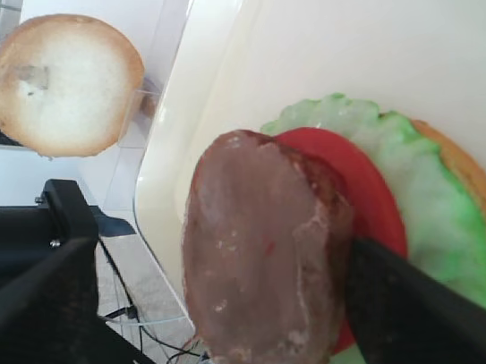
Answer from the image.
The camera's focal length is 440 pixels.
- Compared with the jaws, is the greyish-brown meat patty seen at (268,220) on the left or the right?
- Right.
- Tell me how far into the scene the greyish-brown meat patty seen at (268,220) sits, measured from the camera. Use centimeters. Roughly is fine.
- I'd say 12 centimeters.
